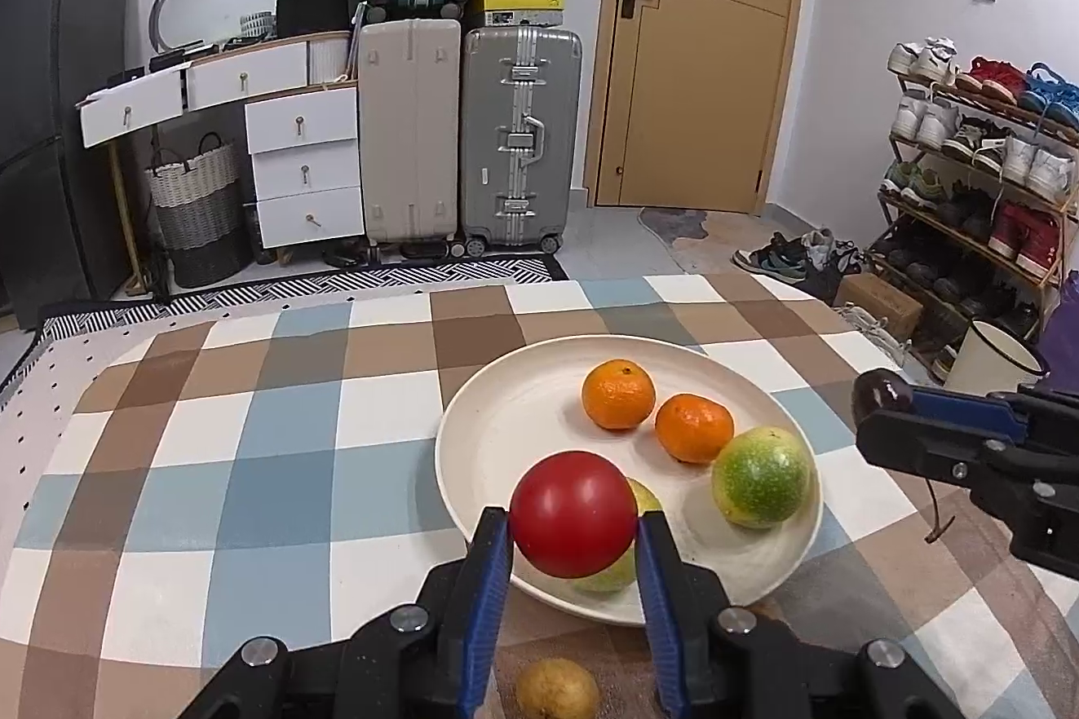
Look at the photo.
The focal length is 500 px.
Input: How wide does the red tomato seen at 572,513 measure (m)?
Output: About 0.030 m across.
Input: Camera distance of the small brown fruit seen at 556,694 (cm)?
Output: Approximately 14.6 cm.
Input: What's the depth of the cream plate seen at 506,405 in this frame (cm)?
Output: Roughly 28.5 cm.
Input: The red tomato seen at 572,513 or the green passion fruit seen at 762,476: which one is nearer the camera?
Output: The red tomato, it seems.
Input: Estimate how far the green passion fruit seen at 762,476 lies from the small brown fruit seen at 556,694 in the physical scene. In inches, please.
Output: Roughly 5.0 in.
